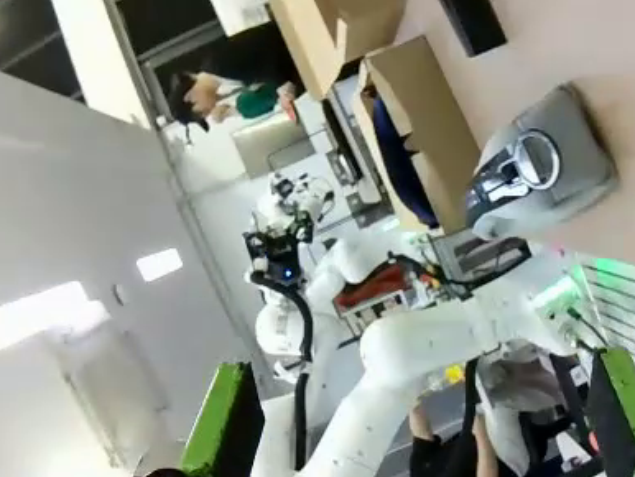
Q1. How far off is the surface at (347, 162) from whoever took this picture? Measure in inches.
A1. 106.9

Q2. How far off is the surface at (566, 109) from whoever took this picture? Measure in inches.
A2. 15.1

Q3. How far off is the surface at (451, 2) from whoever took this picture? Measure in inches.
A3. 18.5

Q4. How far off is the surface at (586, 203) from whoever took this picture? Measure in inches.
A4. 16.4

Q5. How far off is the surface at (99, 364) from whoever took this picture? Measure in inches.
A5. 119.1

